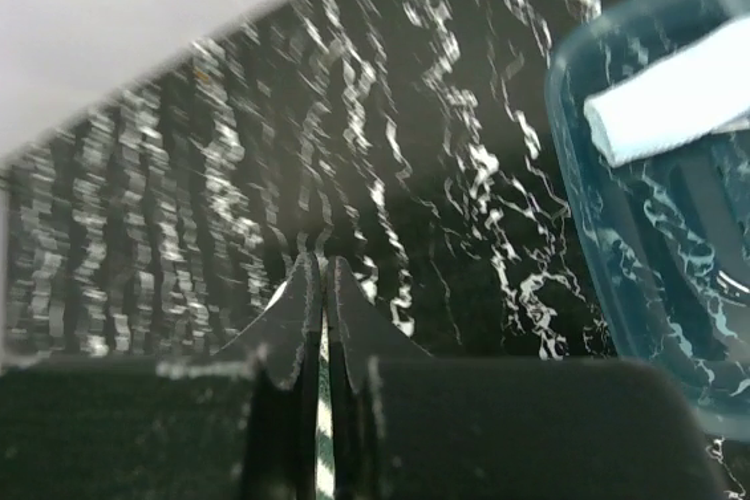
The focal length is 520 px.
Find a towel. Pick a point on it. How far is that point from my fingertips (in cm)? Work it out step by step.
Where the fingertips would meet: at (324, 269), depth ≈ 14.9 cm
Towel: at (692, 93), depth ≈ 43.7 cm
Ahead = object depth - fingertip depth = 43.7 - 14.9 = 28.8 cm
Right of the fingertips ≈ 30.9 cm
Down from the fingertips ≈ -11.2 cm
Straight-line distance = √(ahead² + right² + down²) = √(28.8² + 30.9² + (-11.2)²) = 43.7 cm
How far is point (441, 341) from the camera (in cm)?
53.9
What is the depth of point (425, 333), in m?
0.549
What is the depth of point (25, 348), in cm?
84.1
